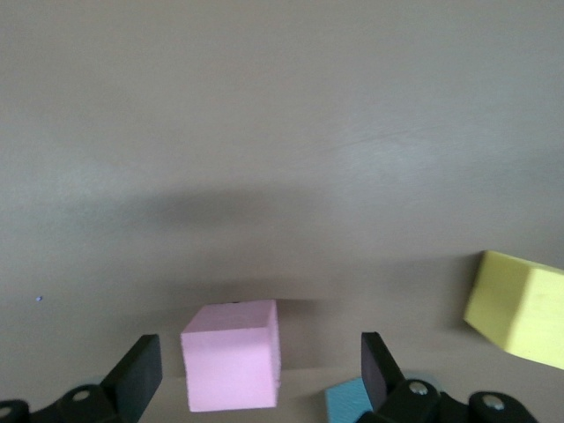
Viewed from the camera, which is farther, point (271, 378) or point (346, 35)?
point (346, 35)

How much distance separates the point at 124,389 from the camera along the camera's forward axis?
115 mm

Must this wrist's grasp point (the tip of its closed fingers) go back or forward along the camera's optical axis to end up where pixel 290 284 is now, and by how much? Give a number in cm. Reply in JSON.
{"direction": "forward", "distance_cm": 12.7}

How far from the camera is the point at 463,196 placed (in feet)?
0.913

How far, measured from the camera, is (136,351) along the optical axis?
5.11 inches

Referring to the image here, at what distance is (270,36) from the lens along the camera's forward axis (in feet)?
0.899

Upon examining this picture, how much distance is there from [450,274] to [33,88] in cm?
38.6

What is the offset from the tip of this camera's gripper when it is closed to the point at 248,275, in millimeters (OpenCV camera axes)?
(-20, -6, 127)

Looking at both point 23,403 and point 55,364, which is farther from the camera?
point 55,364

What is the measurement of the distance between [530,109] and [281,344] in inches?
11.07

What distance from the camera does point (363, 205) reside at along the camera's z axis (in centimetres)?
28.2

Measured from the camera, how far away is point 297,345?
0.967ft

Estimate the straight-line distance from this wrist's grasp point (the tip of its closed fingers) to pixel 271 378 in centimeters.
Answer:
8.2

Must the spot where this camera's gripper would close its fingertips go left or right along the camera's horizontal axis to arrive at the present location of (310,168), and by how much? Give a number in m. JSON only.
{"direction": "right", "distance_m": 0.033}

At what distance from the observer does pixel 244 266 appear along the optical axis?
291 millimetres

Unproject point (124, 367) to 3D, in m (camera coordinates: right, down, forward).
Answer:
(-0.056, 0.054, 0.119)

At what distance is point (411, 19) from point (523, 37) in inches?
3.50

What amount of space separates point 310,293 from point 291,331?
0.123 feet

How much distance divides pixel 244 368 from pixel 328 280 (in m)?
0.100

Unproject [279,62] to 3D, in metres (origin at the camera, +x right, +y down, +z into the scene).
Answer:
(-0.004, -0.122, 0.275)

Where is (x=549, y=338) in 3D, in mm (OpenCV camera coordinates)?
(178, 84, 226)

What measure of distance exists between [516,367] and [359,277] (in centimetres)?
15.6

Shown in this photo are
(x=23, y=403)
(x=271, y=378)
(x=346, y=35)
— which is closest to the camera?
(x=23, y=403)

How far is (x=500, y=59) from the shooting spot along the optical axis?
0.879 feet

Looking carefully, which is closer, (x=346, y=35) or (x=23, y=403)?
(x=23, y=403)

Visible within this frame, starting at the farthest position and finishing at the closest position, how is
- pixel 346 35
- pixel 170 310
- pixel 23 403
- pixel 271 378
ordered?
pixel 170 310 → pixel 346 35 → pixel 271 378 → pixel 23 403

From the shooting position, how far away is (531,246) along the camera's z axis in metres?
0.280
